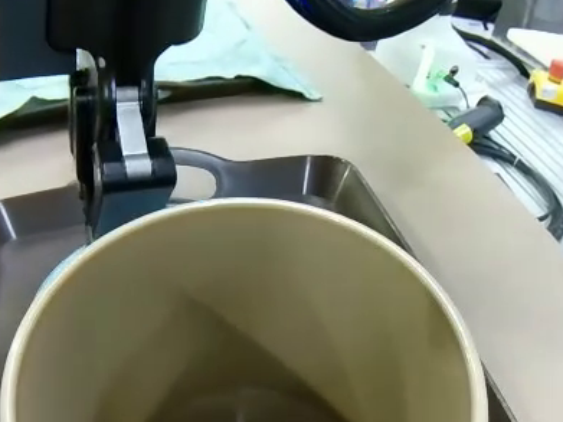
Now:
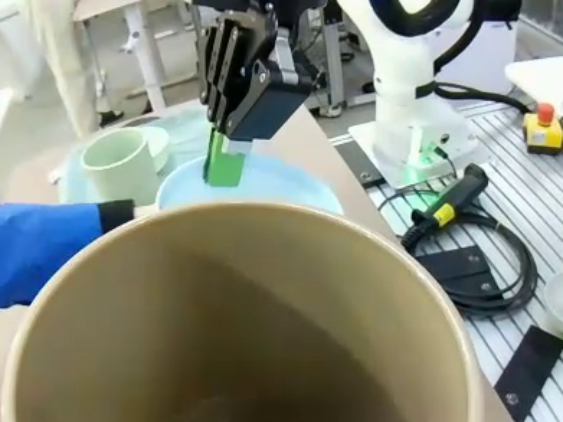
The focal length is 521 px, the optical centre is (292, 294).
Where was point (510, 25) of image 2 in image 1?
[487, 25]
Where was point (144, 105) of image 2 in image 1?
hidden
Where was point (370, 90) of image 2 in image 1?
hidden
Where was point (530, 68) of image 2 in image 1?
[533, 36]
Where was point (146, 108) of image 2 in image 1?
hidden
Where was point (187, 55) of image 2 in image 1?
hidden
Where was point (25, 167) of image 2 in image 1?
out of view
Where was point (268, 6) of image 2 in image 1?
moved
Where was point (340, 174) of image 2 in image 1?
[357, 55]
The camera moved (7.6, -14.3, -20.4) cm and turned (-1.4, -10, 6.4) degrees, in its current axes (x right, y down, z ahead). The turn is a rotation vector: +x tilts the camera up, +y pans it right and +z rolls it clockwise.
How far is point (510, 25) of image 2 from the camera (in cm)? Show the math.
Match in image 1: (487, 25)
Lens distortion: too large to triangulate
Estimated depth: about 207.5 cm
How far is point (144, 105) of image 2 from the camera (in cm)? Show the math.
Match in image 1: hidden, so can't triangulate
Estimated depth: about 287.5 cm
